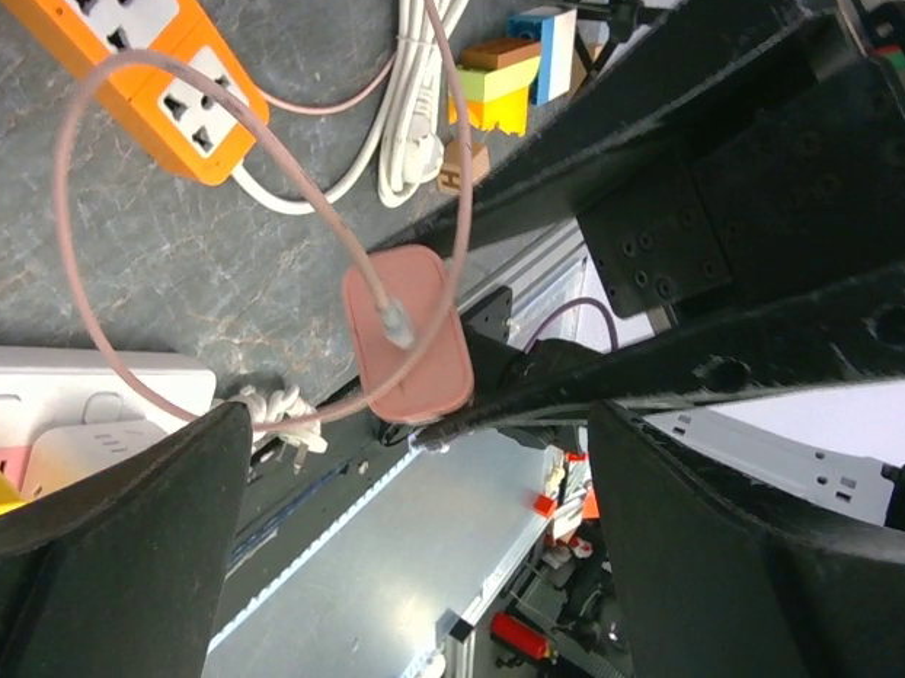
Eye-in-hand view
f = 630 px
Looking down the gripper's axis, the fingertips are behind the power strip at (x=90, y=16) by 14 cm.
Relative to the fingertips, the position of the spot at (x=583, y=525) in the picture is lower.
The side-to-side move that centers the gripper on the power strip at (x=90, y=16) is 11 cm left.
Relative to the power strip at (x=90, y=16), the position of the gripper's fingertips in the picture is lower.
